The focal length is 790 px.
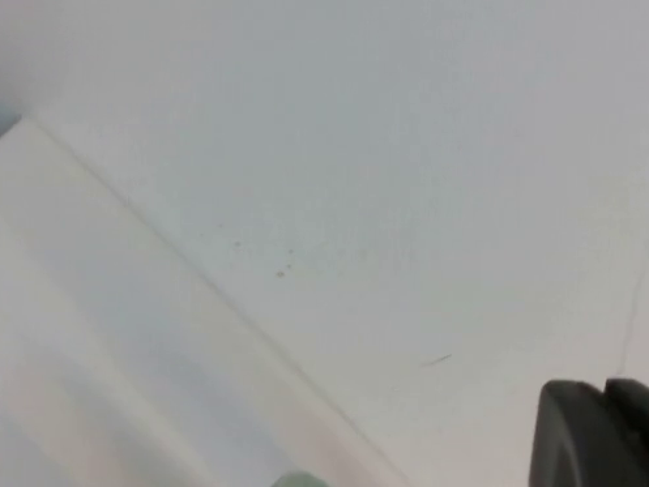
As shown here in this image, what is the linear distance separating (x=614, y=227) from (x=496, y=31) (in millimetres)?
188

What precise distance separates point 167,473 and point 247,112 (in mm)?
288

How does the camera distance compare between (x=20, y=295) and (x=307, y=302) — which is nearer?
(x=20, y=295)

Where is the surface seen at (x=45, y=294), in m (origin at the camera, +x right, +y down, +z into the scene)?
(-0.152, 0.028, 0.426)

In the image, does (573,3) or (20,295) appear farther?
(573,3)

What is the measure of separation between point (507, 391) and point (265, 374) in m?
0.240

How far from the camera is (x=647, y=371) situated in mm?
699

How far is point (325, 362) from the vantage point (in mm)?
688

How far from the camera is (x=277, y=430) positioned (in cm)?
52.9

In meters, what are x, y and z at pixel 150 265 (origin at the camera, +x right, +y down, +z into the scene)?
(-0.123, 0.016, 0.554)

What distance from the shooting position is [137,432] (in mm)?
403

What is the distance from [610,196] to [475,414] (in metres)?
0.226

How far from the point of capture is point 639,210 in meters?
0.631

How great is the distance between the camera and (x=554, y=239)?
642mm

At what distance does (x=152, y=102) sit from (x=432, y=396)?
35.1 cm

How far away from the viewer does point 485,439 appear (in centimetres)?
72.5

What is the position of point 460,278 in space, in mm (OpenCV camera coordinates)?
(112, 29, 656)

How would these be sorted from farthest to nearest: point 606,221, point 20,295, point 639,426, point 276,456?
1. point 606,221
2. point 276,456
3. point 20,295
4. point 639,426

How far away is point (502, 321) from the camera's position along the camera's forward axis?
67.4cm

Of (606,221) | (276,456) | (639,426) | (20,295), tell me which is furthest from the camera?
(606,221)

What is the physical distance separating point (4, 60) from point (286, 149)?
21.6 cm

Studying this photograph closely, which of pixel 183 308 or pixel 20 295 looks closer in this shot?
pixel 20 295

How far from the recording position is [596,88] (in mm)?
577
